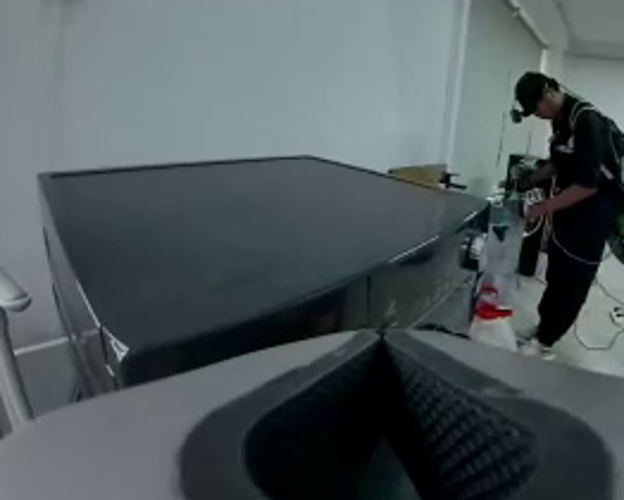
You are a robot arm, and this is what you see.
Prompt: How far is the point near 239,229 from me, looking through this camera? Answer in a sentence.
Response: The distance between the lens and the point near 239,229 is 39.9 cm.

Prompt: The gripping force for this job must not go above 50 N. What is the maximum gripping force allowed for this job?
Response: The maximum gripping force allowed is 50 N.

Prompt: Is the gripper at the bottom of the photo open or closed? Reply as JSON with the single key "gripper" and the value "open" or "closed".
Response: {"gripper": "closed"}

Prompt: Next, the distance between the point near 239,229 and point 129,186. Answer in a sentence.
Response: The 3D distance between the point near 239,229 and point 129,186 comes to 23.7 cm.

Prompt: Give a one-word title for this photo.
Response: Workspace

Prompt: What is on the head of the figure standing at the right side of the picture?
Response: A dark cap

